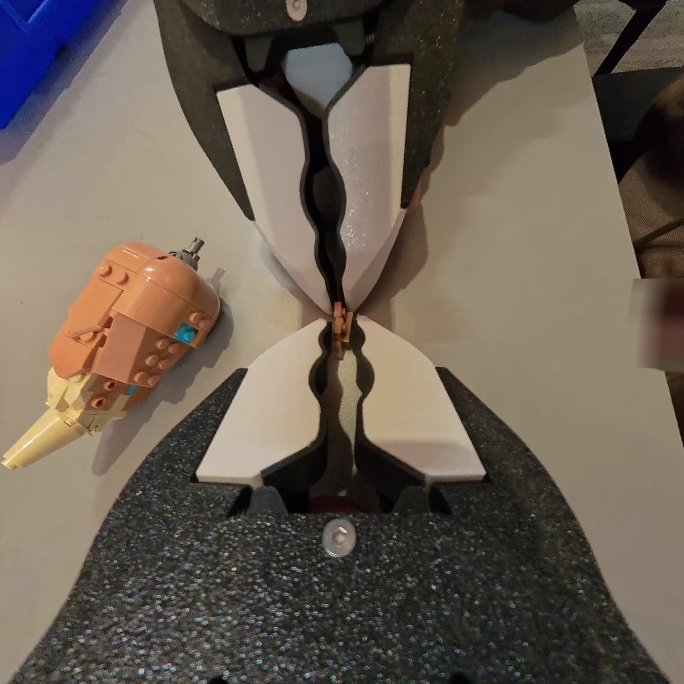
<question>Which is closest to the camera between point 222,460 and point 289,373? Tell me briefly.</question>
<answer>Point 222,460 is the nearer one.</answer>
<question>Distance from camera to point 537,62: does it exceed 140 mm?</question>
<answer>Yep</answer>
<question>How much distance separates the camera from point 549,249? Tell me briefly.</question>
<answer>Looks like 158 mm.</answer>
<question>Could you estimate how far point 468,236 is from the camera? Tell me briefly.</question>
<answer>It's 163 mm away.</answer>
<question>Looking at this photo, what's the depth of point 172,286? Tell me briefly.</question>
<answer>About 115 mm from the camera.</answer>
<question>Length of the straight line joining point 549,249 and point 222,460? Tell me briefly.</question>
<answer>~187 mm</answer>
